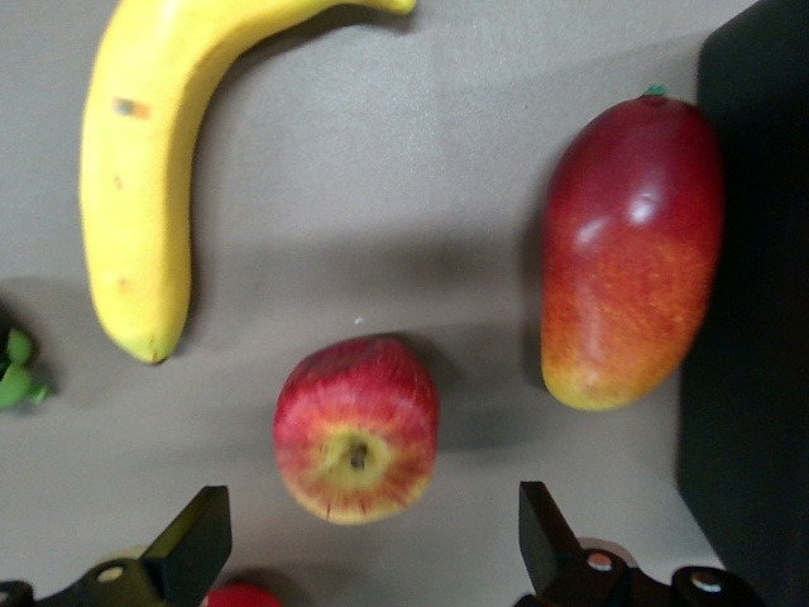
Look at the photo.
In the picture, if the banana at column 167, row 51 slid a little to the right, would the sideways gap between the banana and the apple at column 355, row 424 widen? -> no
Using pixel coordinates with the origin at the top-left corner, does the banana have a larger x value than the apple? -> no
